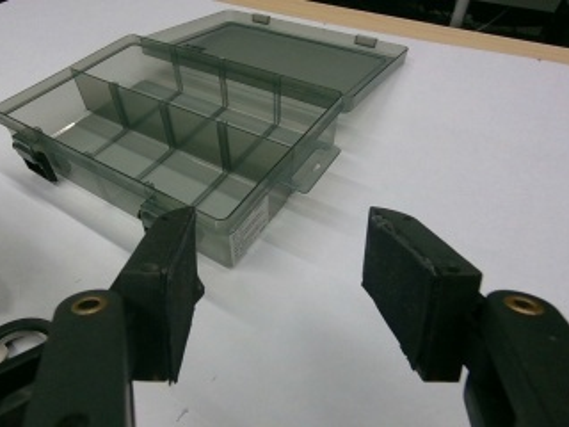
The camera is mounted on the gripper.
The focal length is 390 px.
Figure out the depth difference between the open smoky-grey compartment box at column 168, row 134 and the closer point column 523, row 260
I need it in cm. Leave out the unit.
4.9

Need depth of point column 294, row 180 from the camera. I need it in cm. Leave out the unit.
20.5

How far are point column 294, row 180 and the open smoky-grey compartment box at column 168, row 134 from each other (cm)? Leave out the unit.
11.2

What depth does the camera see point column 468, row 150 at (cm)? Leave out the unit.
27.6

